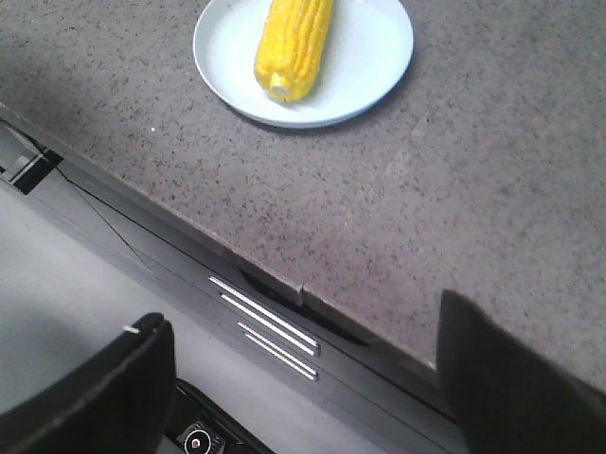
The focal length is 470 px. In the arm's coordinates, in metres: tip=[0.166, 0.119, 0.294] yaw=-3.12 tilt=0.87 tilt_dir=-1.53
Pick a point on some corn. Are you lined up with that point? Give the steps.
Corn: at (291, 46)
Where the gripper would land if lowered straight down: (322, 422)
Gap right in the image ≈ -0.013 m
Gap up in the image ≈ 0.251 m
Image right, in the arm's axes = (cos(yaw), sin(yaw)) = (cos(-3.12), sin(-3.12)) = (-1.000, -0.022)
Image up, in the arm's axes = (-sin(yaw), cos(yaw)) = (0.022, -1.000)
Move = gap right * image right + gap up * image up = -0.013 * (-1.000, -0.022) + 0.251 * (0.022, -1.000) = (0.019, -0.251) m
Target = tip + move = (0.166, 0.119) + (0.019, -0.251) = (0.185, -0.132) m
Distance to move = sqrt(0.019^2 + (-0.251)^2) = 0.252 m
Lined up (within 0.02 m)? 0.252 >= 0.02, so no
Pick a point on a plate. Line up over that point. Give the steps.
Plate: at (366, 56)
Where the gripper would land if lowered straight down: (322, 422)
Gap right in the image ≈ 0.049 m
Gap up in the image ≈ 0.287 m
Image right, in the arm's axes = (cos(yaw), sin(yaw)) = (cos(-3.12), sin(-3.12)) = (-1.000, -0.022)
Image up, in the arm's axes = (-sin(yaw), cos(yaw)) = (0.022, -1.000)
Move = gap right * image right + gap up * image up = 0.049 * (-1.000, -0.022) + 0.287 * (0.022, -1.000) = (-0.043, -0.288) m
Target = tip + move = (0.166, 0.119) + (-0.043, -0.288) = (0.123, -0.169) m
Distance to move = sqrt((-0.043)^2 + (-0.288)^2) = 0.291 m
Already lined up (within 0.02 m)? 0.291 >= 0.02, so no
